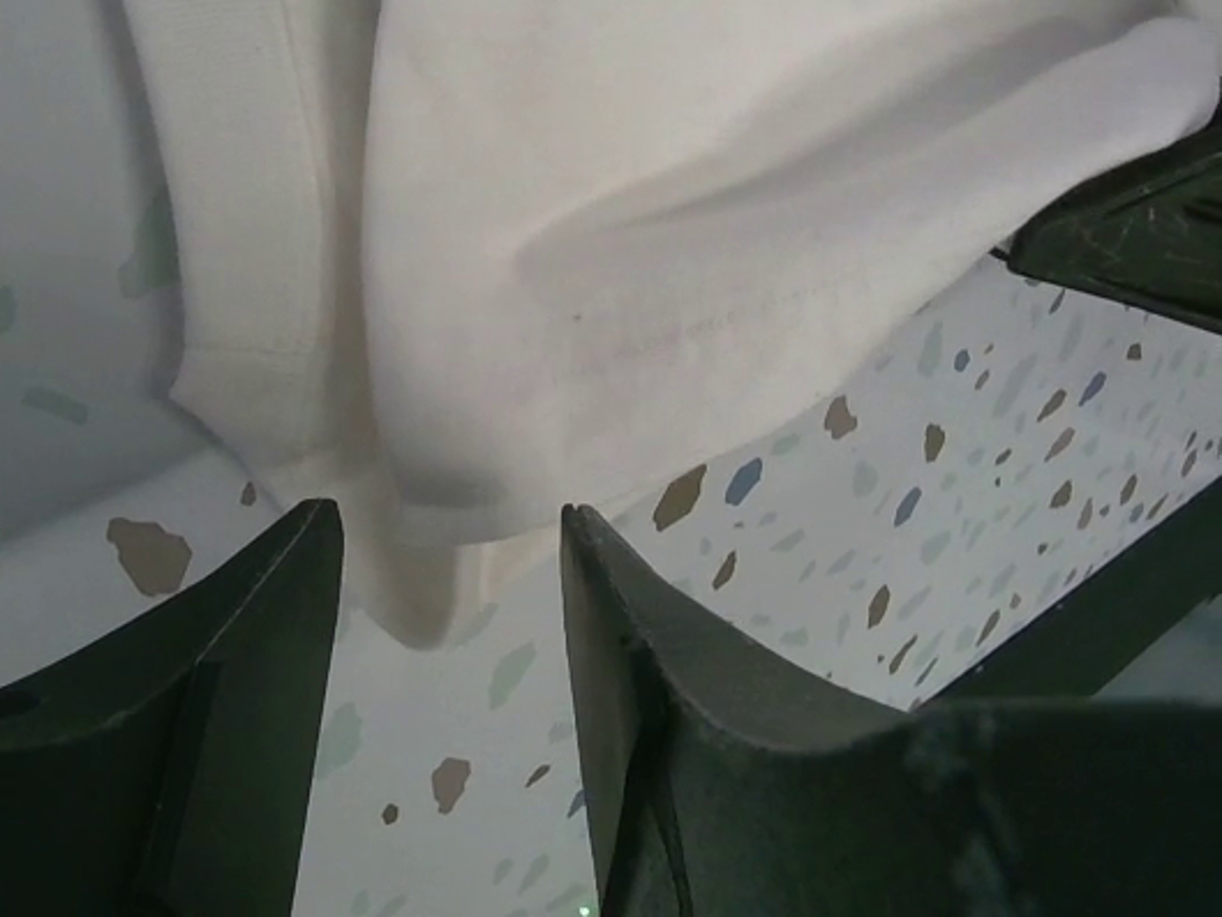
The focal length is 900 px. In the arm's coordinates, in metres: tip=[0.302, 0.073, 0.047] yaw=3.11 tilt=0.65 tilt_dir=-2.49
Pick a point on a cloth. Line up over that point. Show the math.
Cloth: pixel (583, 125)
Spot straight below the gripper: (400, 468)
Offset right in the image ≈ 0.041 m
Offset up in the image ≈ 0.056 m
Image right, in the arm's axes = (cos(yaw), sin(yaw)) = (cos(3.11), sin(3.11)) = (-1.000, 0.032)
Image up, in the arm's axes = (-sin(yaw), cos(yaw)) = (-0.032, -1.000)
Move = offset right × image right + offset up × image up = 0.041 × (-1.000, 0.032) + 0.056 × (-0.032, -1.000) = (-0.043, -0.055) m
Goal = tip + move = (0.302, 0.073) + (-0.043, -0.055) = (0.259, 0.018) m
Length of the move = √((-0.043)² + (-0.055)²) = 0.070 m
Lined up before moving (within 0.02 m)? 0.070 ≥ 0.02, so no
